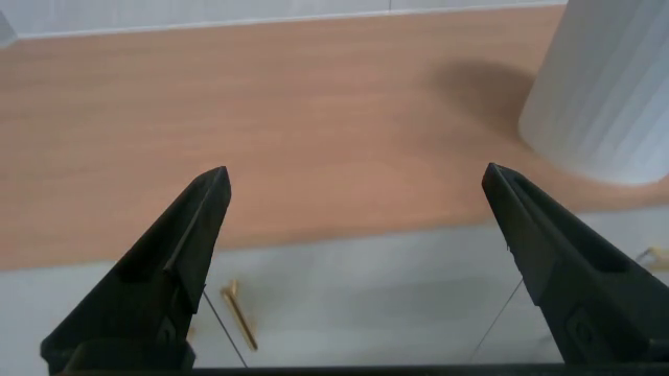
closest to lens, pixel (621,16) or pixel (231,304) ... Pixel (621,16)
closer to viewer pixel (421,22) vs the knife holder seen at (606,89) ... The knife holder seen at (606,89)
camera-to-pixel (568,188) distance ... 12.7 in
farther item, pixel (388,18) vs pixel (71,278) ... Pixel (388,18)
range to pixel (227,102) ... 17.2 in
